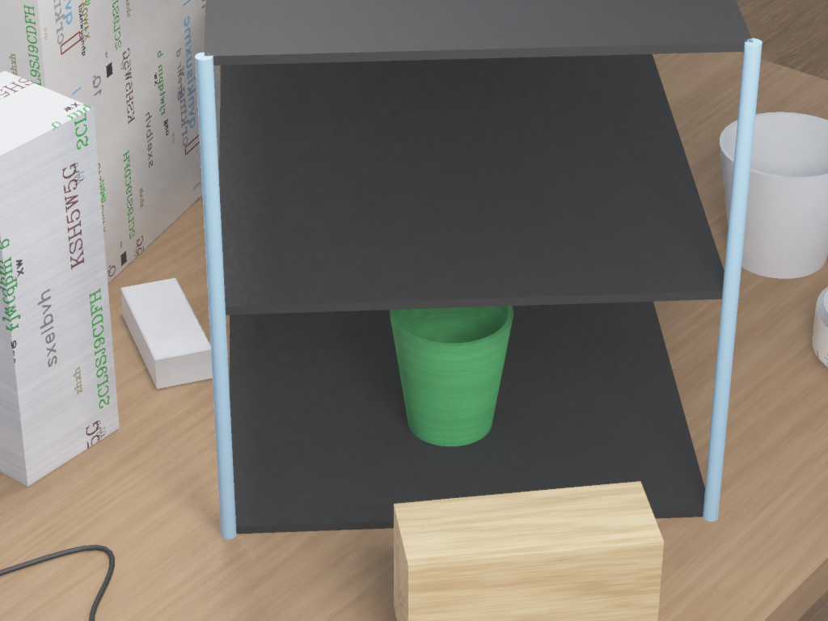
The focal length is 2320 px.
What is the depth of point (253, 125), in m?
1.367
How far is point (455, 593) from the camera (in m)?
1.165
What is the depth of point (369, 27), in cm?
115.1
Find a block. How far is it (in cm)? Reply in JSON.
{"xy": [166, 333], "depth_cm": 141.0}
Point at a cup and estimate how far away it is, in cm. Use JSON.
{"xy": [451, 373], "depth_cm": 130.6}
